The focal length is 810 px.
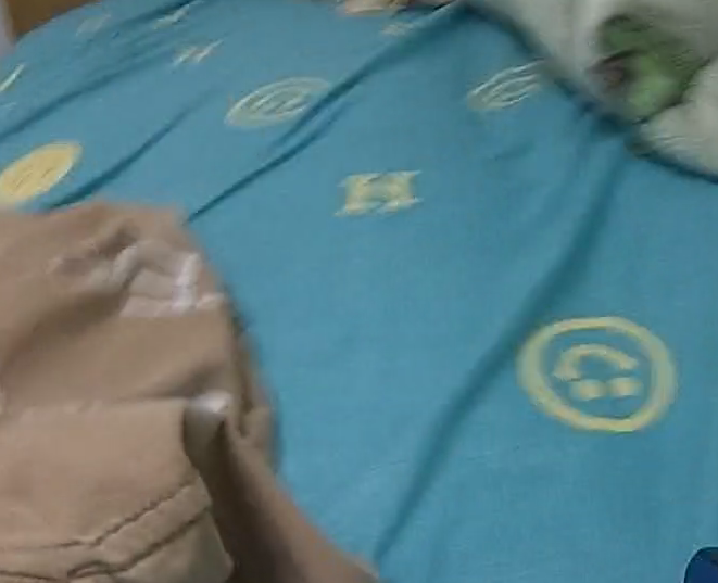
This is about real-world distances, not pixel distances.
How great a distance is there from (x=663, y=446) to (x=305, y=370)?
0.145 meters

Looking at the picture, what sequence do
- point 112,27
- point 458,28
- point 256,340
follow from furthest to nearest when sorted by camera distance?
point 112,27 → point 458,28 → point 256,340

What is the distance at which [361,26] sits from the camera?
77.8cm

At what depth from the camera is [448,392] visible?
309mm

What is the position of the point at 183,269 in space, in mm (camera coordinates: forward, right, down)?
(374, -83, -11)

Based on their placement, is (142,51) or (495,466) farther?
(142,51)

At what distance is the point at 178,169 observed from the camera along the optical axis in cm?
52.4

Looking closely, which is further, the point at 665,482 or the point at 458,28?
the point at 458,28

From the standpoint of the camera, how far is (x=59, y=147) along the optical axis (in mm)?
602

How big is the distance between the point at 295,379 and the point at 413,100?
0.329m

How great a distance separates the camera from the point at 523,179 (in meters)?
0.480

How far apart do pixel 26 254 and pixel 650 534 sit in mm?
301

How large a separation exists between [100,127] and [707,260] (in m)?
0.470

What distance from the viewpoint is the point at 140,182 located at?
520 millimetres

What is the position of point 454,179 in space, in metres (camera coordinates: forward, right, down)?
(0.479, 0.056, -0.067)

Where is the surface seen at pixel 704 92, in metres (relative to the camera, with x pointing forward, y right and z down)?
(0.432, 0.199, -0.120)

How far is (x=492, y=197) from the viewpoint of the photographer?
0.461 m

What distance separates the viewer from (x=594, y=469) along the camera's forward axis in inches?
10.98

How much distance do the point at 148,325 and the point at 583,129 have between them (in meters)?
0.331

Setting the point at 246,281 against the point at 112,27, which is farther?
the point at 112,27

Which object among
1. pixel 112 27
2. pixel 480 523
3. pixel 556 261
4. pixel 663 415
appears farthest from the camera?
pixel 112 27

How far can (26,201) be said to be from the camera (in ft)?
1.735

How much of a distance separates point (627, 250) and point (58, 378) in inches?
11.16
